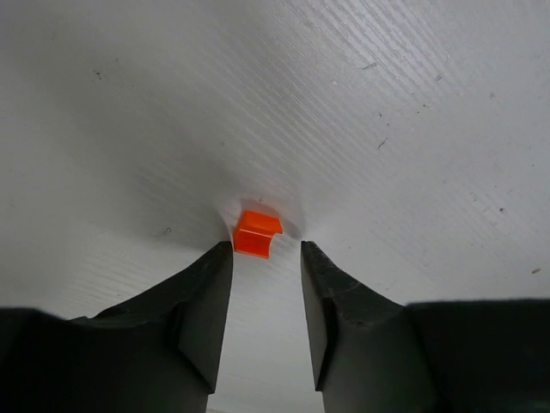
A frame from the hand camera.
Work out how far the surface at 328,337 is from the camera's viewpoint. (in metres) Answer in a sentence.
That's 0.064 metres.
Depth difference? the surface at 369,221 vs. the surface at 55,186. (in metres) Tell me briefly.
By about 0.038 metres.
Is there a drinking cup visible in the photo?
No, there is no drinking cup visible in the photo.
How far is the surface at 481,96 from where the picture was taken? (in metres) Tell me briefly.
Maybe 0.131 metres.
What's the depth to the table seen at 387,103? (in metres) Answer in a sentence.
I'd say 0.125 metres.
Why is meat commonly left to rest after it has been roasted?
Meat is left to rest so that it retains more of its juices when it is carved.
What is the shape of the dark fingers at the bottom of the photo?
Tapered towards the tips
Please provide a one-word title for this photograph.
Gripper
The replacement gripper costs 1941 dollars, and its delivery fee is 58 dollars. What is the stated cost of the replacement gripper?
1941 dollars
